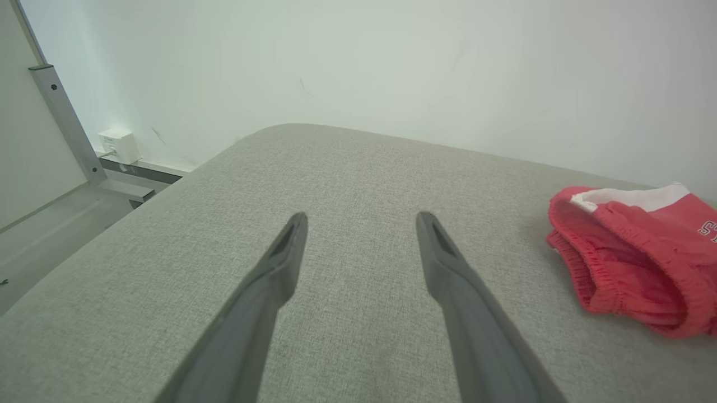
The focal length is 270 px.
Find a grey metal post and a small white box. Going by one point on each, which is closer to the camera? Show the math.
Grey metal post: pixel (66, 123), depth ≈ 70.2 cm
Small white box: pixel (119, 144), depth ≈ 80.9 cm
Comparison: 70.2 < 80.9
Answer: grey metal post
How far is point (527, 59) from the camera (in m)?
0.48
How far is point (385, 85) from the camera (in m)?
0.57
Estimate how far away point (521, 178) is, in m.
0.35
